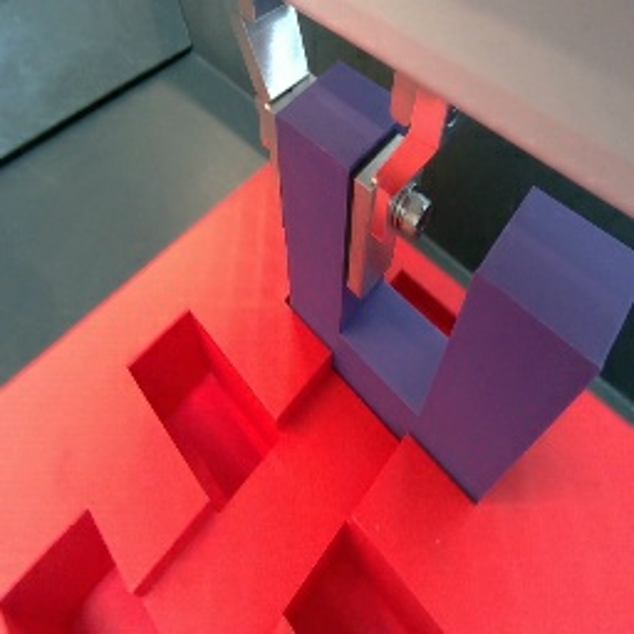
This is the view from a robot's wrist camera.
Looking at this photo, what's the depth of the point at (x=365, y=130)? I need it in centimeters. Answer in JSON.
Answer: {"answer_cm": 11.9}
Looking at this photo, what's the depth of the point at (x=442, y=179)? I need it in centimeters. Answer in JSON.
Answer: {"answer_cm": 25.4}
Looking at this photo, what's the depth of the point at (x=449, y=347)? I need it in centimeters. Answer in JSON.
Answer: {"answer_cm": 11.6}
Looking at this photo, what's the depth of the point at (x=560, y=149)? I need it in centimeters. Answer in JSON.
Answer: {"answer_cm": 6.3}
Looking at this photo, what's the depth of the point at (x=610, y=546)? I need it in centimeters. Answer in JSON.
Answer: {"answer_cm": 13.5}
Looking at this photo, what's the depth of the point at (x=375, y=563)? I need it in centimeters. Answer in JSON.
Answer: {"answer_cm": 14.8}
